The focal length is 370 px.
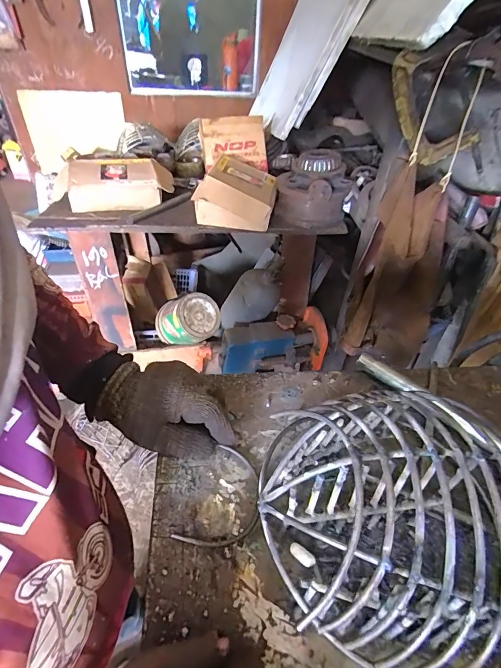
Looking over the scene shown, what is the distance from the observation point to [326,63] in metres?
1.180

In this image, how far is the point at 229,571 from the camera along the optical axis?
330 mm

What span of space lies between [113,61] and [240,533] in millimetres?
1956

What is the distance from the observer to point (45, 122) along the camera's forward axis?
1.732 metres

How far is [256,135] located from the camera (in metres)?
1.238

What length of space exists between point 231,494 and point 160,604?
10.9 cm

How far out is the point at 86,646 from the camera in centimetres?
25.0

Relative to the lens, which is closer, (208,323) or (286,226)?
(286,226)

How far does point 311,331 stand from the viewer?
1.315m

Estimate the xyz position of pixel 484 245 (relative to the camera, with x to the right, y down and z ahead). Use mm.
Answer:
(648, -247, 1026)

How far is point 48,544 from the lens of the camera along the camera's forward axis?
231 millimetres

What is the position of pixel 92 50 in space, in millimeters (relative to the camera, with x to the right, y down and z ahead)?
(-677, -1217, 1586)

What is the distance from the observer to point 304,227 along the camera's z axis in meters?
1.109

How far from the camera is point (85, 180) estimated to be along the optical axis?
109.6cm

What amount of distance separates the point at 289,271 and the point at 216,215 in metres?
0.386

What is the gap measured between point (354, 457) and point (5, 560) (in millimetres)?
230

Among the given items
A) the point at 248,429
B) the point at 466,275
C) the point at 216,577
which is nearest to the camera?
the point at 216,577

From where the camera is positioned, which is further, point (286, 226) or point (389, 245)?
point (286, 226)

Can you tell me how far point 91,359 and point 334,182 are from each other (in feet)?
3.038

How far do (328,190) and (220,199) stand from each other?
0.289 m

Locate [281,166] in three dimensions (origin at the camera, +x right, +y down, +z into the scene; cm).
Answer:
(11.0, -58.9, 129.9)

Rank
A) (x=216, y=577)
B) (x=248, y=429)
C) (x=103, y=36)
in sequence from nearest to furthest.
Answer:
(x=216, y=577)
(x=248, y=429)
(x=103, y=36)

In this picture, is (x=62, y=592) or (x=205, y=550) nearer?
(x=62, y=592)
